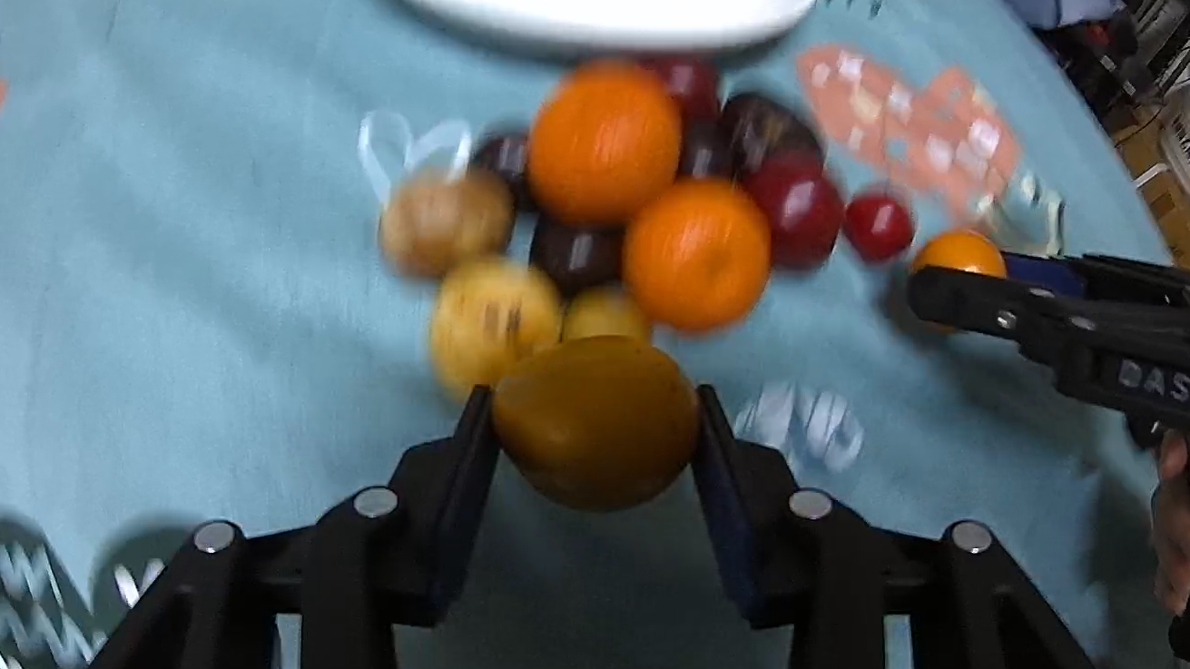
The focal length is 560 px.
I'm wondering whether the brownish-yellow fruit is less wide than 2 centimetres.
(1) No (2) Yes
(1)
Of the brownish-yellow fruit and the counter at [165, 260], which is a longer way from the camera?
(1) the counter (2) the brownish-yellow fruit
(1)
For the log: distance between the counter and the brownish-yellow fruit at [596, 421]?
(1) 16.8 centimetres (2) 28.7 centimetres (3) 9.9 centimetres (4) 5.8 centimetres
(1)
